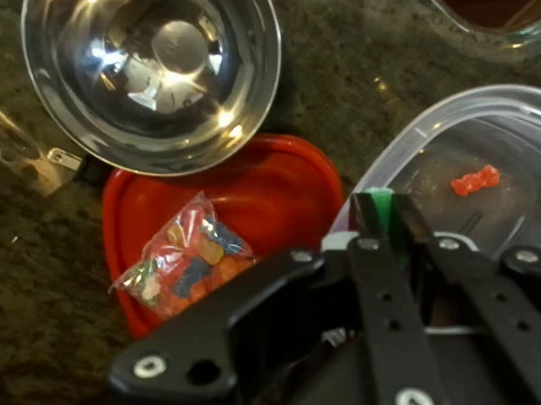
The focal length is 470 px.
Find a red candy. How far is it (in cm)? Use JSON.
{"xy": [475, 181], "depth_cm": 29.9}
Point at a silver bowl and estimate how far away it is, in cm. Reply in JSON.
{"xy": [179, 49], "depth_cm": 26.0}
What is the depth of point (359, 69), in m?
0.286
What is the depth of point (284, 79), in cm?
28.7
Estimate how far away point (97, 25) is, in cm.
23.7
